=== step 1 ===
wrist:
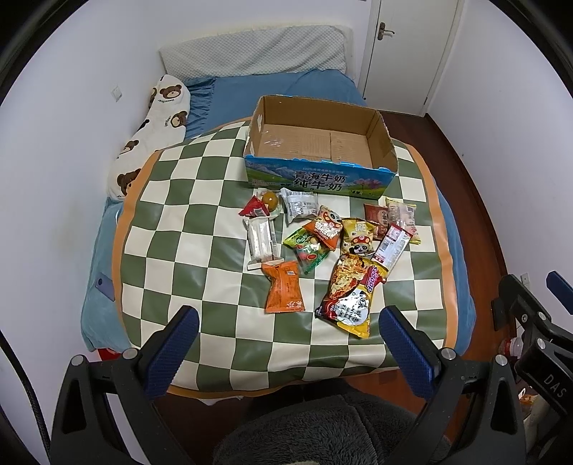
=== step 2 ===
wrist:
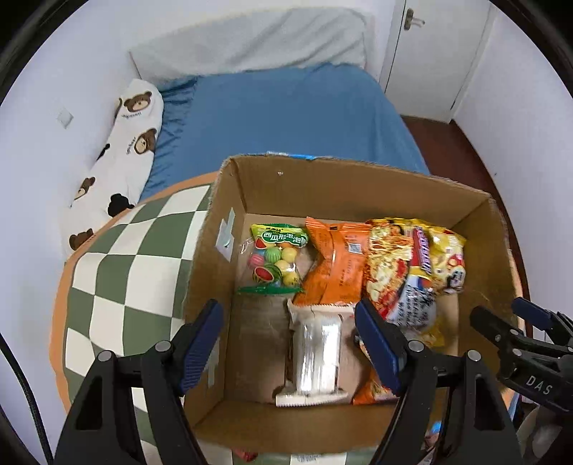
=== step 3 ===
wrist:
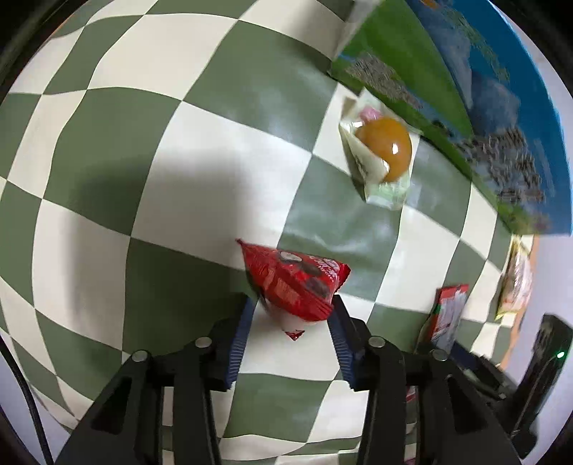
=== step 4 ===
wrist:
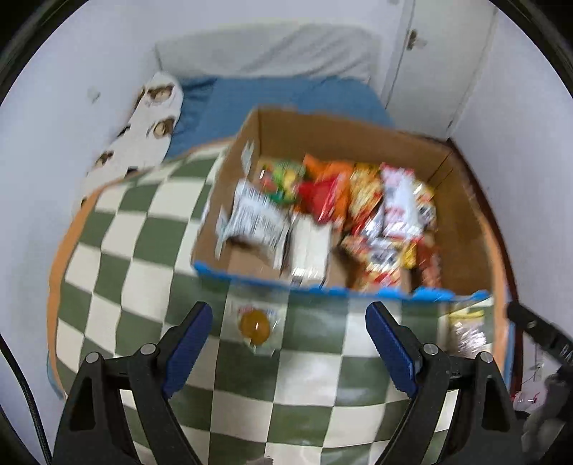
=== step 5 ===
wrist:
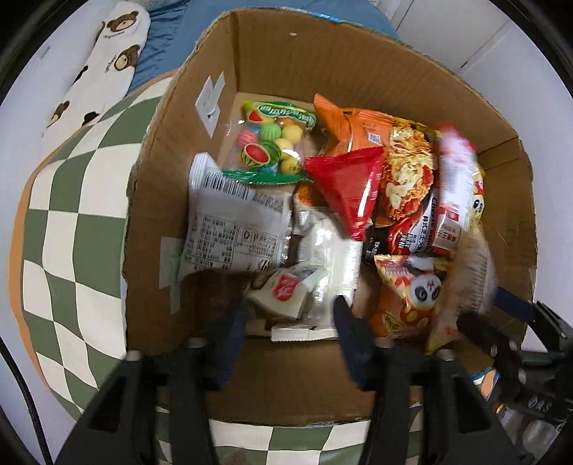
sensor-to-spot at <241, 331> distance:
102mm
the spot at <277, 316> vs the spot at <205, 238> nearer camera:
the spot at <205, 238>
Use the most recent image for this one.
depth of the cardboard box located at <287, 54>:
129mm
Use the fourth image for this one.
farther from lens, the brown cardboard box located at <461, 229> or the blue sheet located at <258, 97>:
the blue sheet
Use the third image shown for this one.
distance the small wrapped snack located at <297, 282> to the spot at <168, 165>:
87mm
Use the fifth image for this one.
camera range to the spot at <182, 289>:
134mm
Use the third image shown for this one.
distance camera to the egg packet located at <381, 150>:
114mm
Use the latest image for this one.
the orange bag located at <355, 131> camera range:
156mm
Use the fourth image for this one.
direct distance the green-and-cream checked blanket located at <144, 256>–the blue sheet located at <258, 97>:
1142mm
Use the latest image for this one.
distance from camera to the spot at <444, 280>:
150mm
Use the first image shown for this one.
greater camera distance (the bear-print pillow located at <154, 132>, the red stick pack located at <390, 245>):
the bear-print pillow
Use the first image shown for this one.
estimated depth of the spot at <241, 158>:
524mm
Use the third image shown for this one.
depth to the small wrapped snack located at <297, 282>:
98mm
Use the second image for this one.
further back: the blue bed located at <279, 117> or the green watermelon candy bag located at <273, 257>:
the blue bed
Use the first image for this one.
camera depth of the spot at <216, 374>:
380mm
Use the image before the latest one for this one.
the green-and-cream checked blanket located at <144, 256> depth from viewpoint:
266mm
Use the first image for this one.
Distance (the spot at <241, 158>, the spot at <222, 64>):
1446mm
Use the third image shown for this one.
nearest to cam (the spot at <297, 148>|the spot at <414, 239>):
the spot at <297, 148>
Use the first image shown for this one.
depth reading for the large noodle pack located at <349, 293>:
410mm
